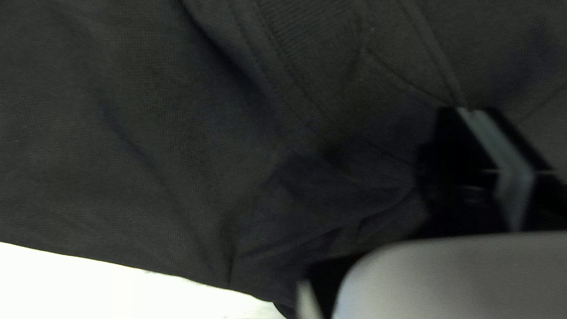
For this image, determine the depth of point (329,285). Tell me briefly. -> The camera sees point (329,285) at a depth of 0.100 meters.
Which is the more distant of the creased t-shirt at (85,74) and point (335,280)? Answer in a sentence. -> Of the creased t-shirt at (85,74) and point (335,280), the one with the larger depth is the creased t-shirt at (85,74).
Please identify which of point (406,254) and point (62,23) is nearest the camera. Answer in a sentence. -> Comparing point (406,254) and point (62,23), the smaller distance from the camera belongs to point (406,254).
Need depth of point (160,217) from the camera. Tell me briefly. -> Point (160,217) appears at a camera distance of 0.188 meters.
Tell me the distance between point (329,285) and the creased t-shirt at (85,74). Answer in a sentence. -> The distance of point (329,285) from the creased t-shirt at (85,74) is about 0.101 meters.
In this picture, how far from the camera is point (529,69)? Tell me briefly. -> The distance between the lens and point (529,69) is 0.177 meters.
